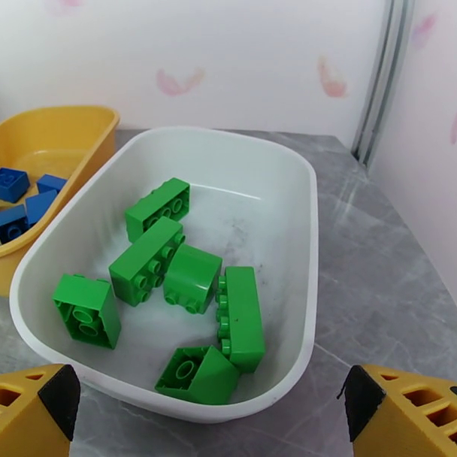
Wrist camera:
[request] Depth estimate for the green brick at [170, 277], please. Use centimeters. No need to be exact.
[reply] 21 centimeters
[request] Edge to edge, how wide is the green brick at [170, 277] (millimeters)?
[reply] 34 millimeters
